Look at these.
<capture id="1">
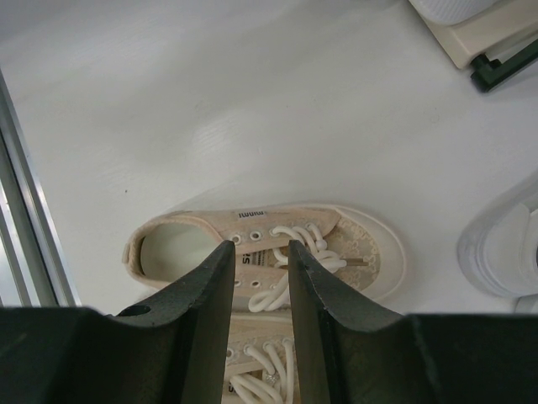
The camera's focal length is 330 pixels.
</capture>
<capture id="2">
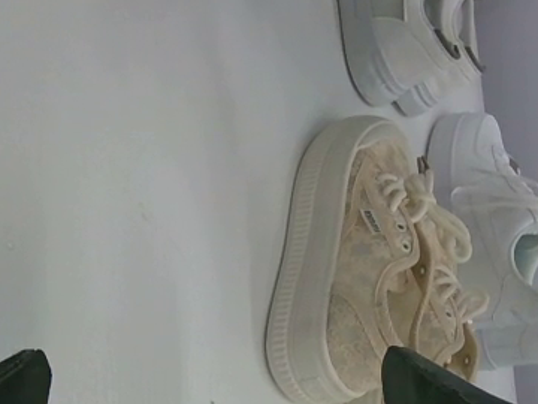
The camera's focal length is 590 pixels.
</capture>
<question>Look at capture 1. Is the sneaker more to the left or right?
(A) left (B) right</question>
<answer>(B)</answer>
